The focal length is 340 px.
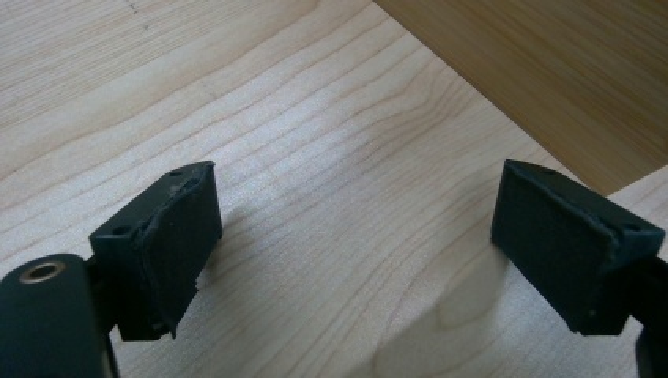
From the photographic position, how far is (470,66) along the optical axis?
0.388ft

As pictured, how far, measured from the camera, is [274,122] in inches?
4.54

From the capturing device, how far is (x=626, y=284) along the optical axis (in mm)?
61

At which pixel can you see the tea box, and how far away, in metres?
(550, 63), 0.095 metres

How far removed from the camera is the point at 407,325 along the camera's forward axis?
9.0 cm

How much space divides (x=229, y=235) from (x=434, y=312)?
6.1 cm

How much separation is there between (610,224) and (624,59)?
0.046 meters

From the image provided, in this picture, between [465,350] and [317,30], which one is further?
[317,30]

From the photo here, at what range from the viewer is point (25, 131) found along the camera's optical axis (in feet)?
0.368

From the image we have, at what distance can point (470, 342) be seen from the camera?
88 mm

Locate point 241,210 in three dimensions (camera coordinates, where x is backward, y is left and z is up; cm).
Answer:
(-10.2, 2.8, -0.6)

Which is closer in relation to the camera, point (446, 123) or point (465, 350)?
point (465, 350)

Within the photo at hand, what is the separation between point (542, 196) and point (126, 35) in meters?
0.151

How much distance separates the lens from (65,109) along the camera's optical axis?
4.58 inches

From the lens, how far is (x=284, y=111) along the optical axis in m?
0.117

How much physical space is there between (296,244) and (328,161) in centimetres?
2.9

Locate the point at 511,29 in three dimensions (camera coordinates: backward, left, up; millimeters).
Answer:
(-99, -52, 47)

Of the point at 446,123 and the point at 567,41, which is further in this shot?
the point at 446,123
